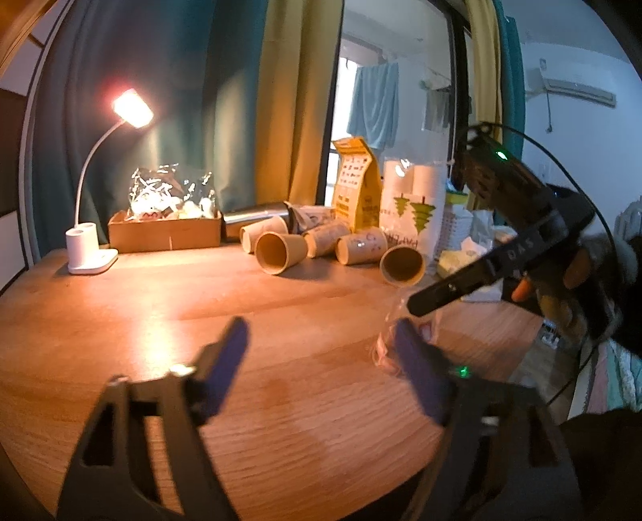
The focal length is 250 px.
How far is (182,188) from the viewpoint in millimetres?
491

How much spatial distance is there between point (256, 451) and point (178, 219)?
0.454 metres

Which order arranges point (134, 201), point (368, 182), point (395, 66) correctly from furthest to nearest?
point (395, 66)
point (368, 182)
point (134, 201)

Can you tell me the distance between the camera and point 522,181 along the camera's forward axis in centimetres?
13.0

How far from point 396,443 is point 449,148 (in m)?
1.388

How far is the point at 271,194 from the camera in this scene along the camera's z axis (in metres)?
0.606

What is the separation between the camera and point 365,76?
1470mm

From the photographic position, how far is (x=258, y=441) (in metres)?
0.136

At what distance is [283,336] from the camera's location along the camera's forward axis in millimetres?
258

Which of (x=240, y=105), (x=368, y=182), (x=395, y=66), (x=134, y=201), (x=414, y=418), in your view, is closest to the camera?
(x=414, y=418)

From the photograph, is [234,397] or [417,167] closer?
[234,397]

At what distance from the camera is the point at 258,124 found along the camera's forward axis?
49.1 centimetres

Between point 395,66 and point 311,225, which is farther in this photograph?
point 395,66

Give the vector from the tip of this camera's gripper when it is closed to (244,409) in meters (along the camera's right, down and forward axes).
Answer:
(-0.058, 0.082, 0.031)

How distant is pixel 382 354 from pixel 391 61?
214.9cm

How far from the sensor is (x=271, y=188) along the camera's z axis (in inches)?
23.47

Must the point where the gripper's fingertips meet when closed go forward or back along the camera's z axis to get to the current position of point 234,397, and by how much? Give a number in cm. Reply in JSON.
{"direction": "forward", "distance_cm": 4.0}

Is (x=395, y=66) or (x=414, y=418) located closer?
(x=414, y=418)

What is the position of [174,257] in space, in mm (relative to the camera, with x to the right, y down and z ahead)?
(-281, -6, 420)

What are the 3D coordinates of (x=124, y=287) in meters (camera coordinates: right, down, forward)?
(-0.298, 0.040, 0.289)

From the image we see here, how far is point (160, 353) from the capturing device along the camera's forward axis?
7.69 inches

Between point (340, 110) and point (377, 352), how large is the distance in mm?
1899

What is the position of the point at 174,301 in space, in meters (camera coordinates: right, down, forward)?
(-0.194, 0.055, 0.286)

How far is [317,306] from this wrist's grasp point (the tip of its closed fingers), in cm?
19.7

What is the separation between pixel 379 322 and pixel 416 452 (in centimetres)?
18.2

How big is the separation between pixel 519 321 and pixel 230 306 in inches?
17.68

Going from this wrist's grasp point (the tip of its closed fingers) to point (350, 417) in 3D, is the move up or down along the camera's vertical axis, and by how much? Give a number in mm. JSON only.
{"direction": "down", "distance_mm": 90}
